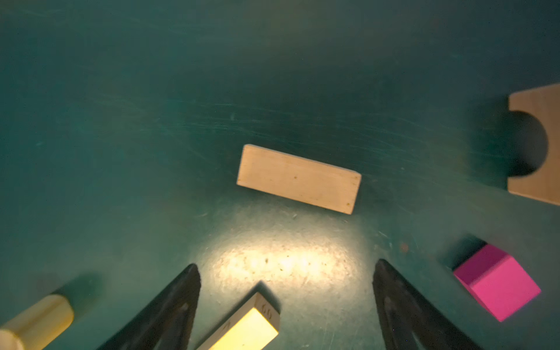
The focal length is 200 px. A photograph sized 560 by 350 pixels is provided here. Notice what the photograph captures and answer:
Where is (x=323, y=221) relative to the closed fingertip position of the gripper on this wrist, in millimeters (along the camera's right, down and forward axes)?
(30, -11, 44)

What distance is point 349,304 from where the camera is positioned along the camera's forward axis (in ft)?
0.47

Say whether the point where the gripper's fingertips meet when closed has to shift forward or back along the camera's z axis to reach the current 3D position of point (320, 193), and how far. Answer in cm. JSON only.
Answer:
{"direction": "forward", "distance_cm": 2.8}

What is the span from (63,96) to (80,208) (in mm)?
79

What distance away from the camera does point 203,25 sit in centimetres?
13.2

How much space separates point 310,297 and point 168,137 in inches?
5.92

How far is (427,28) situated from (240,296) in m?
0.21

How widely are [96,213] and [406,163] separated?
0.750ft

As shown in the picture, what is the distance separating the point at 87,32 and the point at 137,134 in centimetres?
7.4

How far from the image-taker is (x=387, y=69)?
127mm

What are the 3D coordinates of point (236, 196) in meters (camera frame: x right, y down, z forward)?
(-0.033, 0.023, 0.142)

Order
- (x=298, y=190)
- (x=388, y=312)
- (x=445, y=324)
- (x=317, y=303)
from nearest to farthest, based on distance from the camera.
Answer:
(x=445, y=324) < (x=388, y=312) < (x=298, y=190) < (x=317, y=303)

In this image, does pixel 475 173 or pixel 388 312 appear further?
pixel 475 173

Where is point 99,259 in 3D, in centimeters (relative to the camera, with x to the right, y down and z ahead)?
(-14.3, 7.1, 15.4)

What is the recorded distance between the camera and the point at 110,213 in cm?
15.0

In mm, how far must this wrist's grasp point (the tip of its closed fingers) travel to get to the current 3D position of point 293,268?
55

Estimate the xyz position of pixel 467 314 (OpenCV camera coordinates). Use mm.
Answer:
(129, 100, 138)

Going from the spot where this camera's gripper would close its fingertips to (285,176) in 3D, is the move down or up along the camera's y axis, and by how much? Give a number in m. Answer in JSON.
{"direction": "up", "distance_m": 0.042}

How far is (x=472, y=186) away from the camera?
13.0 cm

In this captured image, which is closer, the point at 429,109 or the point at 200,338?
the point at 429,109

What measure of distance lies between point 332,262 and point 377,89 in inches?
4.54

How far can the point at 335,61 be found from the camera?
0.13 meters

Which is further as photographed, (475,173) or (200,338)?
(200,338)

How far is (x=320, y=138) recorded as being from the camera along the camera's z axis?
133mm

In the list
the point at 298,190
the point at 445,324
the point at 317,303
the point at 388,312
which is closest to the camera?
the point at 445,324

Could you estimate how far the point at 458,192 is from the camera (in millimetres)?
131

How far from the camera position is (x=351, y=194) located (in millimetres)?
121
